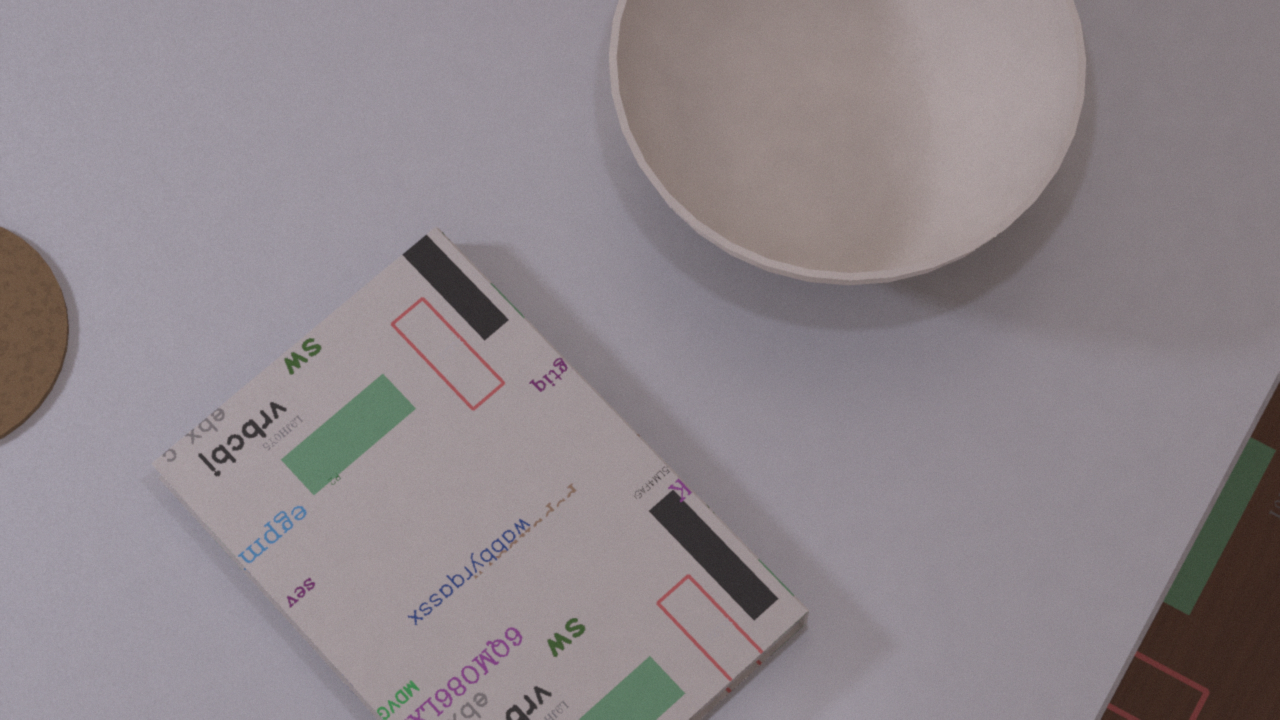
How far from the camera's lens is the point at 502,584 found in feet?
3.803

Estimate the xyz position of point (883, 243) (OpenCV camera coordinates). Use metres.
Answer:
(0.097, -0.046, 1.212)

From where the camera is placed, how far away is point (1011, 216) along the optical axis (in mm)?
1160

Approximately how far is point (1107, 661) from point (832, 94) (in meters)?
0.257

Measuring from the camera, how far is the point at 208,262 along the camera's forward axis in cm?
122.5

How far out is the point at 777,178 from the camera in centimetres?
123.2

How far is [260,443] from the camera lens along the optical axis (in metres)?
1.179

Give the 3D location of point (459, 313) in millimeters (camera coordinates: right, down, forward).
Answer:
(-71, -18, 1197)

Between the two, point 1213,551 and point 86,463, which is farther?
point 1213,551

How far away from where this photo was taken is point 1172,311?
1216mm

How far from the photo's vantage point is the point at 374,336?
119.4cm

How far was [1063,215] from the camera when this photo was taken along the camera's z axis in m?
1.230

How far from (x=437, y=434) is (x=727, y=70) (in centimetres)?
19.8

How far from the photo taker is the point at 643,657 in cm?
114.9

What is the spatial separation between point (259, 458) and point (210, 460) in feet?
0.062

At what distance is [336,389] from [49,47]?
7.95 inches

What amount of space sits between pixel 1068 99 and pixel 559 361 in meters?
0.223

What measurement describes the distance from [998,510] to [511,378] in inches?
7.75

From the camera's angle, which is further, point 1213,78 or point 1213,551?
point 1213,551

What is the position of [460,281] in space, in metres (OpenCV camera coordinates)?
(-0.071, -0.031, 1.201)
